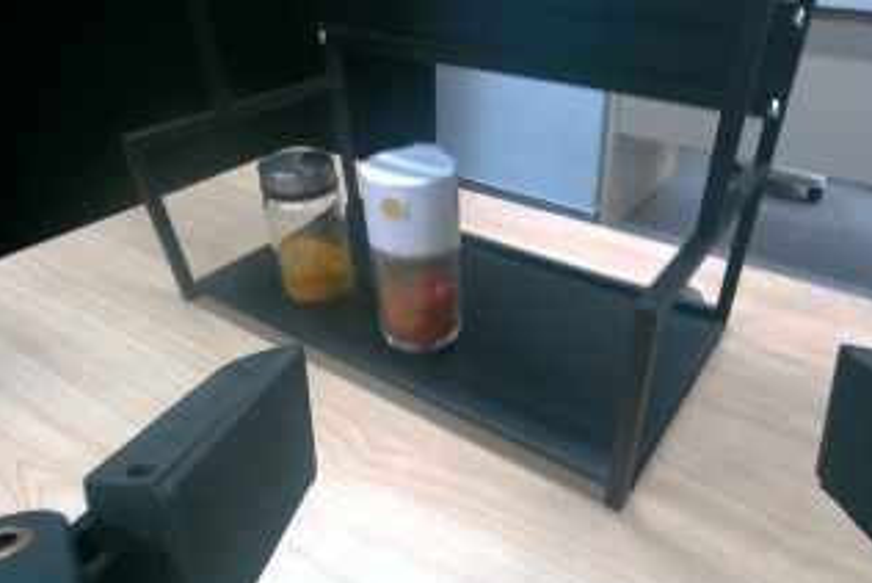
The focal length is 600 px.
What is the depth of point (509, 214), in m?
0.616
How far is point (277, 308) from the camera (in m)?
0.458
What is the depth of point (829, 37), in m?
1.233
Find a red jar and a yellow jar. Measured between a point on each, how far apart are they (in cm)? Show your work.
Red jar: at (415, 250), depth ≈ 36.0 cm
Yellow jar: at (304, 230), depth ≈ 43.1 cm
Difference across the image ≈ 9.4 cm
Depth difference = 43.1 - 36.0 = 7.1 cm
Total distance = √(difference across the image² + depth difference²) = √(9.4² + 7.1²) = 11.8 cm
